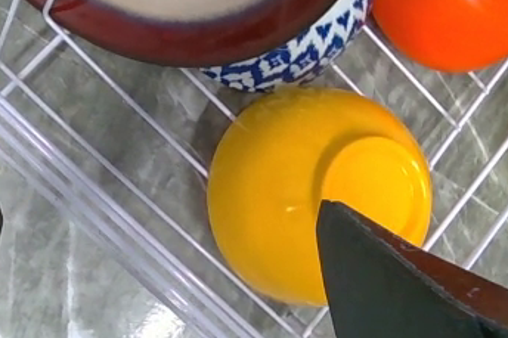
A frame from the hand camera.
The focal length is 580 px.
Sideways, where's the orange-yellow bowl at (307, 146) compared to the fingertips? Use mm. No need to be exact.
Right 59 millimetres.

how far do I still have to push forward to be even with the rack at (141, 198)
Use mm. No need to be exact.
90 millimetres.

How far ahead, along the approach direction, is the patterned bowl at (291, 65) from the gripper fingers? Use mm. No need to be exact.
113 millimetres.

To grab the patterned bowl at (291, 65), do I steer left or right?
Right.

how far forward must the claw go to be level with the orange-yellow bowl at (307, 146)
Use mm. No need to be exact.
74 millimetres.

Relative to where the hand is now, is the rack at (141, 198) left or right?
Left.

